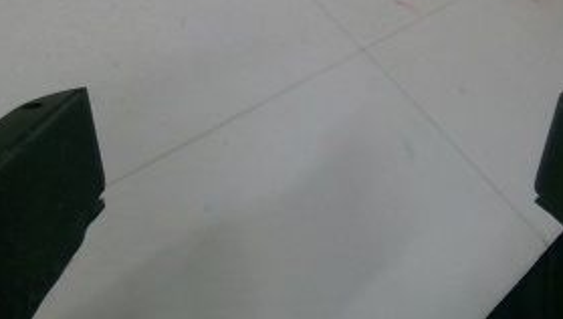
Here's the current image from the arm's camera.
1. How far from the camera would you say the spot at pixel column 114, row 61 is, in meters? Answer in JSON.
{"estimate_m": 0.167}
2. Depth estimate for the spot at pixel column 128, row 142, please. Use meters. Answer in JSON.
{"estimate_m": 0.153}
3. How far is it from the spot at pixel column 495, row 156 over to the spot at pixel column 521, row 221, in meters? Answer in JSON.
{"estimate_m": 0.028}
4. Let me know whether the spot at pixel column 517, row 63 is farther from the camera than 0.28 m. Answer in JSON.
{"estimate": false}
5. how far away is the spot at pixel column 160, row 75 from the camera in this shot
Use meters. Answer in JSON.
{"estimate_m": 0.168}
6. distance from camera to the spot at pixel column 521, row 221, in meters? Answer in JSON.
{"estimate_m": 0.168}
